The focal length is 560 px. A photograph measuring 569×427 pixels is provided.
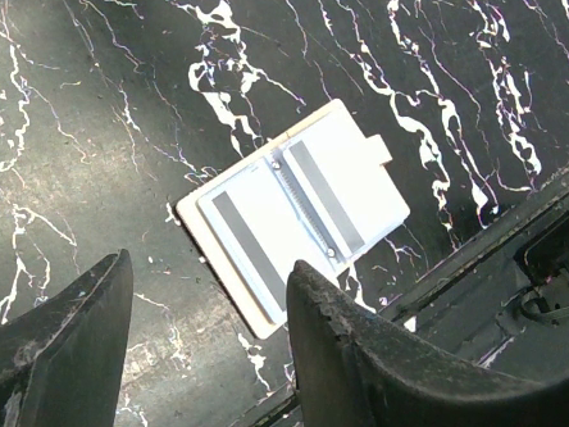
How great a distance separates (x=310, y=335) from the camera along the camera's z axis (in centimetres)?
11.3

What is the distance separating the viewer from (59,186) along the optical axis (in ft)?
1.028

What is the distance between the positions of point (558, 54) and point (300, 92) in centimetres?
30.8

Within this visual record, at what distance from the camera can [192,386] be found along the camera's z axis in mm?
335

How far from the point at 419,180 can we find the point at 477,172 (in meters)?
0.065

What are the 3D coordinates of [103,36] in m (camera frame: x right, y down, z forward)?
(-0.116, -0.114, 0.342)

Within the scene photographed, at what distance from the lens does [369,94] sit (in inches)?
17.44

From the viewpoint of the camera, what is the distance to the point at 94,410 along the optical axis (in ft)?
0.335

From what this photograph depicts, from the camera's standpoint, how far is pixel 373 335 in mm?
93

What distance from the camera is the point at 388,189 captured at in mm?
417

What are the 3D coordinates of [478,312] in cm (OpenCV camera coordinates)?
(15.2, 7.8, 46.2)

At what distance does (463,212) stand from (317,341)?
1.278 feet

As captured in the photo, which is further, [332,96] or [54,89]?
[332,96]

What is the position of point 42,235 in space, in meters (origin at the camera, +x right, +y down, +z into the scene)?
(-0.139, 0.013, 0.304)

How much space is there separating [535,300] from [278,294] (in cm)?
24.4

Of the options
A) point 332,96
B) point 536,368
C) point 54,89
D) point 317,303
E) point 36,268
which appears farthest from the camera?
point 536,368

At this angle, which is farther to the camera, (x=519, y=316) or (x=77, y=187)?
(x=519, y=316)

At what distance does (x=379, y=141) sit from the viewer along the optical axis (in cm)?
42.0

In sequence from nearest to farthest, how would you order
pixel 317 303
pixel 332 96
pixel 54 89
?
pixel 317 303
pixel 54 89
pixel 332 96

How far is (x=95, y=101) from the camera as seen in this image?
33.2 centimetres

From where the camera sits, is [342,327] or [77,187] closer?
[342,327]

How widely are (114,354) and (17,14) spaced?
0.276m

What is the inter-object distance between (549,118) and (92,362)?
538mm
